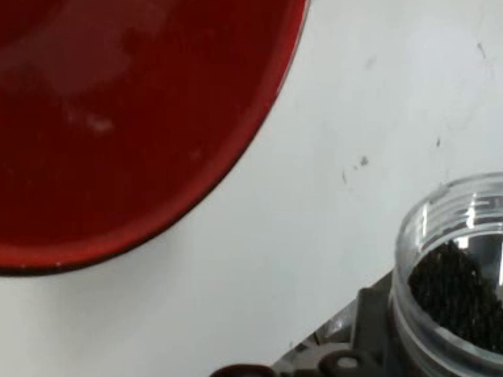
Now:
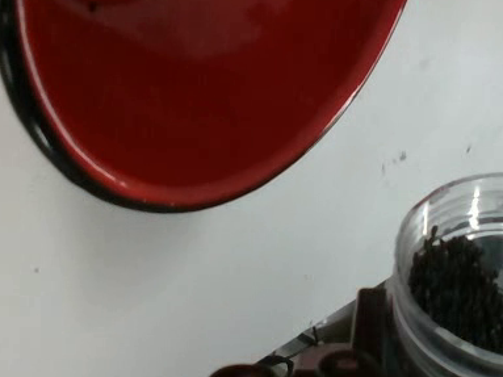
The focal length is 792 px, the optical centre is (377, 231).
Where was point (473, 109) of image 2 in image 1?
[436, 102]
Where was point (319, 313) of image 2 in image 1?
[297, 333]
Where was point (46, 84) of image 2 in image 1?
out of view
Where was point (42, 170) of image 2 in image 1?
out of view
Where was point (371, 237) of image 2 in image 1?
[342, 248]
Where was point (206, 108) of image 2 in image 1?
[101, 149]
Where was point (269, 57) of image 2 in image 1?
[168, 84]
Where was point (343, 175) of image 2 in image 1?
[298, 190]
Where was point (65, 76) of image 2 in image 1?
out of view
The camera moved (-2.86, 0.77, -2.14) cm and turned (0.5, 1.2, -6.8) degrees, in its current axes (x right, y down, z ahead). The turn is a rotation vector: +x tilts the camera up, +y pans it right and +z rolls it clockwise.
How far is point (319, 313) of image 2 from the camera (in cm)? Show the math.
In image 1: (297, 333)
Lens distortion: small
Without the rotation = (297, 333) rotated by (-0.5, -1.2, 6.8) degrees = (268, 329)
Shift in x = 268 - 319 = -51 px
Pixels from centre = 268 - 377 = -109 px
Depth = (focal length * move right - pixels from centre * move ahead) / shift = (792 * (-2.86) - (-109) * (-2.14)) / (-51) = (-2265.12 - 233.26) / (-51) = -2498.38 / (-51) = 49.0 cm
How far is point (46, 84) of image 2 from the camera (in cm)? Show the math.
In image 1: out of view, so can't triangulate
Depth ~ 17.3 cm
